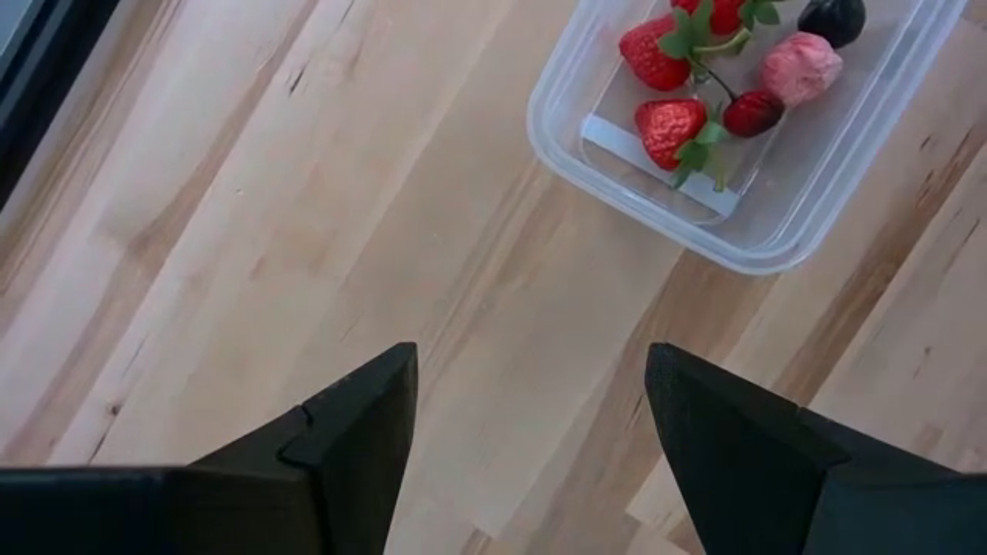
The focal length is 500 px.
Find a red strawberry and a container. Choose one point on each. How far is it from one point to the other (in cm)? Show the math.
Red strawberry: pixel (670, 121), depth ≈ 21.4 cm
Container: pixel (756, 225), depth ≈ 23.6 cm
Offset across the image ≈ 6.5 cm
Depth offset = 23.6 - 21.4 = 2.2 cm
Distance = √(offset across the image² + depth offset²) = √(6.5² + 2.2²) = 6.9 cm
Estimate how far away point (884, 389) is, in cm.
23.7
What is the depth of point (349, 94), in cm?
25.4
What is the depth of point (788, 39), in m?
0.221
